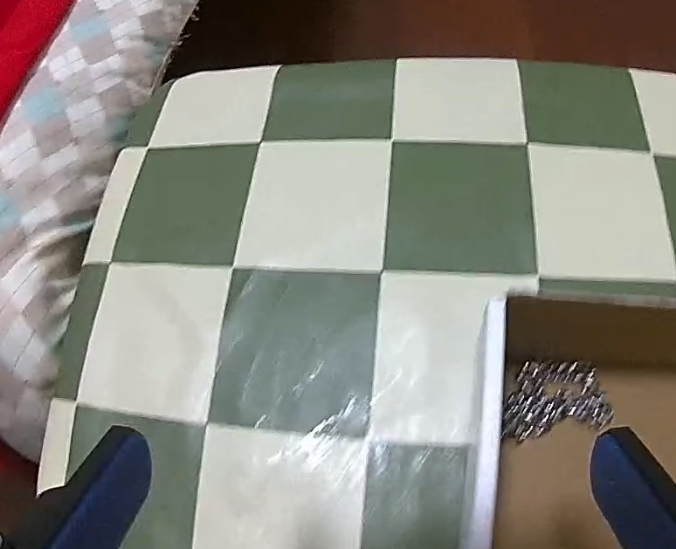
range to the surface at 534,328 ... 185 millimeters.
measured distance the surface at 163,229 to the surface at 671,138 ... 291 millimeters.
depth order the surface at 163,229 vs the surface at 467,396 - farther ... The surface at 163,229.
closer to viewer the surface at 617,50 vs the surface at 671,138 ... The surface at 671,138.
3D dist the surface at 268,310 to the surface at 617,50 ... 921 millimeters.
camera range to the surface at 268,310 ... 251 millimeters.
